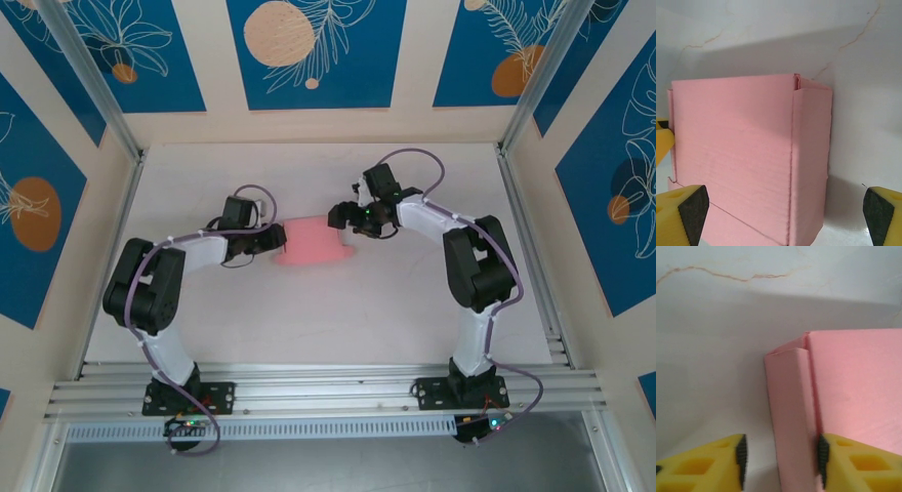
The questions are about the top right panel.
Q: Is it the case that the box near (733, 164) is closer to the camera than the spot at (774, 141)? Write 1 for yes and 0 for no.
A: 0
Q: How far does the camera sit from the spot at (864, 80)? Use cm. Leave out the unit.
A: 12.7
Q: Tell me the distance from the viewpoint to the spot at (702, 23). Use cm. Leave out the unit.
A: 21.9
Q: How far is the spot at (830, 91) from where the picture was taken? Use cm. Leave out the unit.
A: 13.5
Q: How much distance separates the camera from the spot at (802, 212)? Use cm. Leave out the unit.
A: 12.3
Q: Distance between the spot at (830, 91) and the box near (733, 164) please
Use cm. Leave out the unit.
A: 8.5
